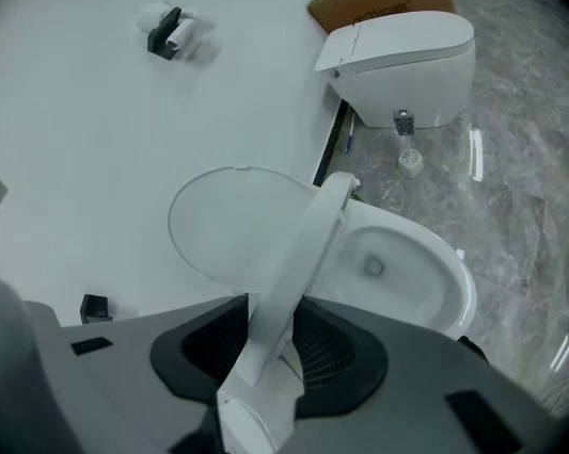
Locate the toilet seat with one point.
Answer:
(297, 254)

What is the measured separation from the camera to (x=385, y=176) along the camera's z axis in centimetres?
75.5

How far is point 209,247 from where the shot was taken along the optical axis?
35.9 centimetres

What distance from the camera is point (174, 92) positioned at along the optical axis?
0.374m

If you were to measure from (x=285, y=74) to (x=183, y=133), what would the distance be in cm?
58.5

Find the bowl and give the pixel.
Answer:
(430, 279)

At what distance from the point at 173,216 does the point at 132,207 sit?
1.019ft

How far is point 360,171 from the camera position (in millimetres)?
858

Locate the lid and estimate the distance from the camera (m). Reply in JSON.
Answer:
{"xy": [228, 226], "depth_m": 0.373}

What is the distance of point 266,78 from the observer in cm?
56.1

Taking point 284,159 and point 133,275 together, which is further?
point 284,159

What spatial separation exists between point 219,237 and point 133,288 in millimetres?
536

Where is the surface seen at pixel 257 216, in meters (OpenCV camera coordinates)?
(-0.068, -0.025, 0.403)

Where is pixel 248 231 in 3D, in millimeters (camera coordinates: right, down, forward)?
(-92, 13, 401)

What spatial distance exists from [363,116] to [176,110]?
0.914 m

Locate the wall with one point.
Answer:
(58, 104)

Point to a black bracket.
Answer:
(166, 32)

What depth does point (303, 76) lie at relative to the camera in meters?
0.672

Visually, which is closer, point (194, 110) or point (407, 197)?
point (194, 110)

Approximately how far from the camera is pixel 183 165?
49.5cm

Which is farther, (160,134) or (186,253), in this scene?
(160,134)

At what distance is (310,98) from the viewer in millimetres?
750
